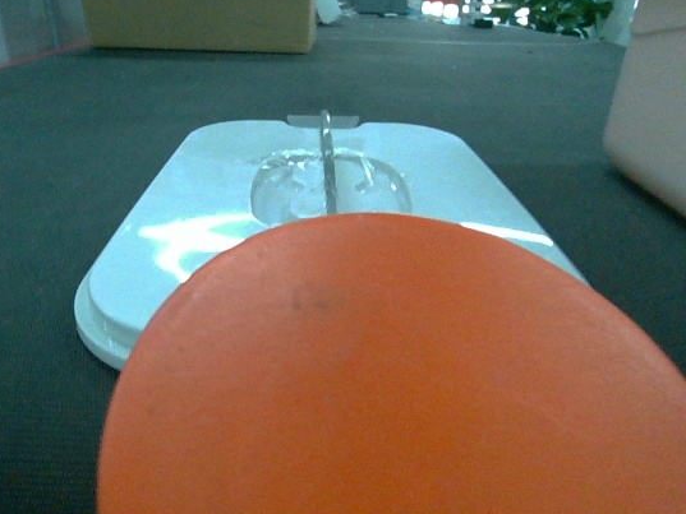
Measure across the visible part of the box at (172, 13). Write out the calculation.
Actual size ≈ 46.5 cm
Opposite edges: (86, 13), (314, 13)
Size in pixels = 314 - 86 = 228 px
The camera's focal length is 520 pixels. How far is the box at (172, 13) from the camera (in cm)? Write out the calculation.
Depth = focal length × actual size / size in pixels = 520 × 46.5 / 228 = 106.1 cm
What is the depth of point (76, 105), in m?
0.621
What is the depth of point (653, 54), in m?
0.330
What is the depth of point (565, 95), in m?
0.719
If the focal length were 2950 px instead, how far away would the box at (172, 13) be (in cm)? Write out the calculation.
Depth = focal length × actual size / size in pixels = 2950 × 46.5 / 228 = 601.6 cm
